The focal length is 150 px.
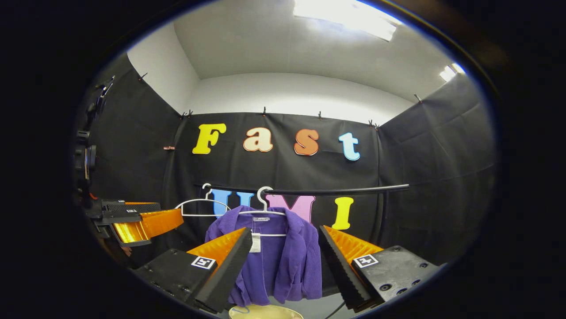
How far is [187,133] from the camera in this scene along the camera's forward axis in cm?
101.2

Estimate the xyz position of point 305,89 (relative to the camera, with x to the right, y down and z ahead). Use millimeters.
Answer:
(291, -1132, 1684)

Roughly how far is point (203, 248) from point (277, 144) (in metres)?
0.979

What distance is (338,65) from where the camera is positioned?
5.131ft

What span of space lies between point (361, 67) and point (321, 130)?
5.717ft

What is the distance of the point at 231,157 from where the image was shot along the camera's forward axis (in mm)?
977

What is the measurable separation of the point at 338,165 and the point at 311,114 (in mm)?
566

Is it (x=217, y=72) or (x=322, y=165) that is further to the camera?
(x=217, y=72)

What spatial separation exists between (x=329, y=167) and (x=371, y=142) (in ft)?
1.772

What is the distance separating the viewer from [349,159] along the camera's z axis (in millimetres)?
1022

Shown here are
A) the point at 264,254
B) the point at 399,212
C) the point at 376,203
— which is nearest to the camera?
the point at 264,254

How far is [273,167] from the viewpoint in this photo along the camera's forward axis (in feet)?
3.195

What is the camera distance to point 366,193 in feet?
0.961

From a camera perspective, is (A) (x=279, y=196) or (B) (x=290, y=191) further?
(A) (x=279, y=196)

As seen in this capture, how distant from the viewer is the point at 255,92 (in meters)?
1.605

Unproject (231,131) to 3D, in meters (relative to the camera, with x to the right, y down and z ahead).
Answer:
(-0.411, -0.279, 1.044)

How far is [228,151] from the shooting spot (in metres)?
0.990
